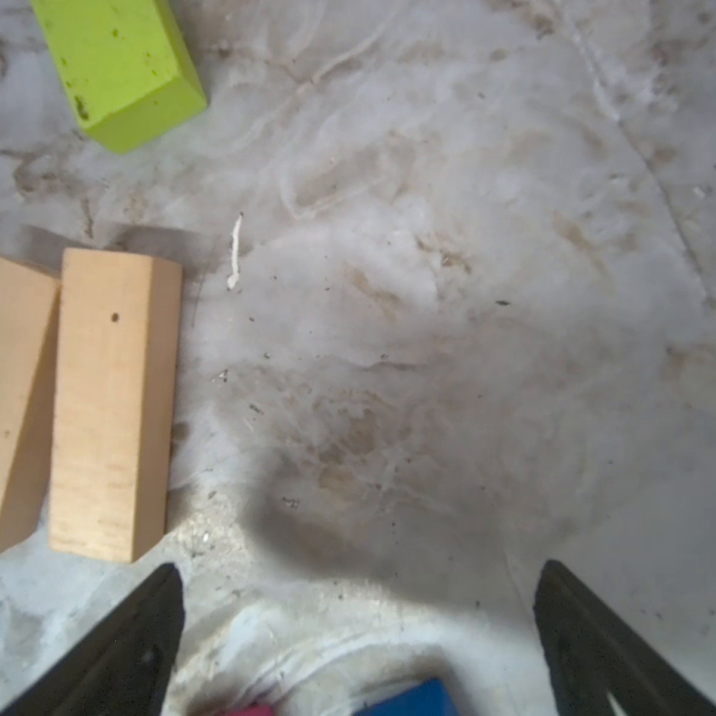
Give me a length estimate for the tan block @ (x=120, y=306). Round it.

7 centimetres

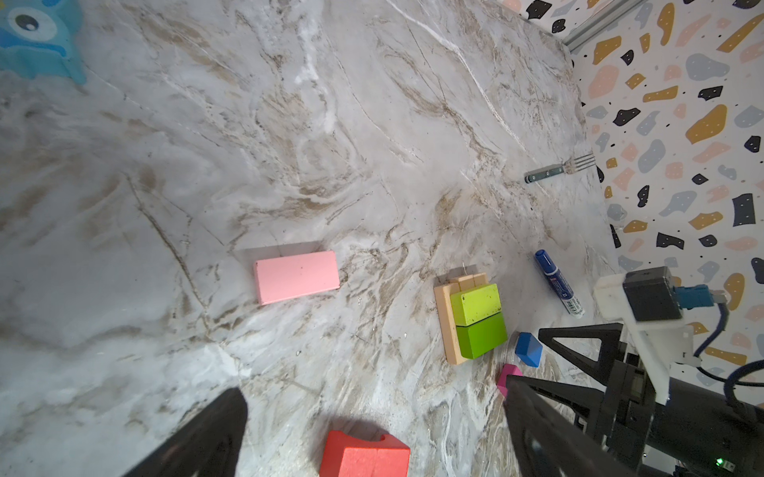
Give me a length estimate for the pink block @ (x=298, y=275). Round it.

6 centimetres

